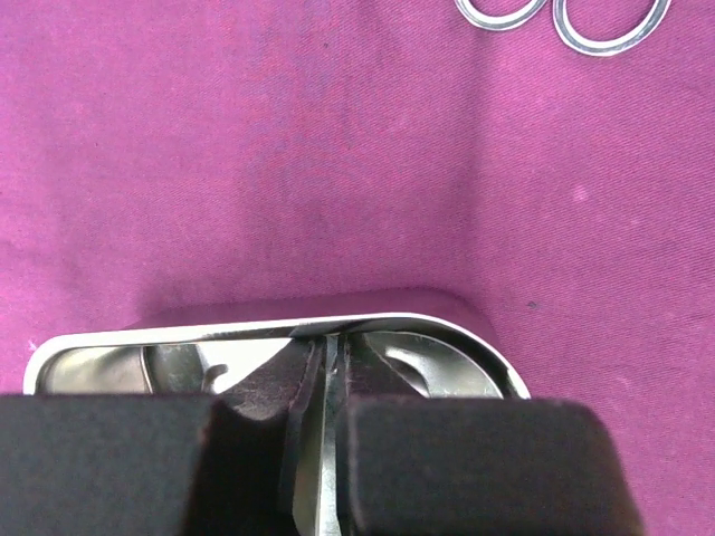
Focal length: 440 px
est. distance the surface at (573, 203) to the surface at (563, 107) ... 0.026 m
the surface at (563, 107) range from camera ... 0.115 m
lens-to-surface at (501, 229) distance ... 0.128 m
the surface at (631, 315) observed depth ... 0.124 m
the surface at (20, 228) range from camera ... 0.182 m
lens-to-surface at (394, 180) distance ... 0.132 m
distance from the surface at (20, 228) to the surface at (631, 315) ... 0.231 m
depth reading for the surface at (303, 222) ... 0.145 m
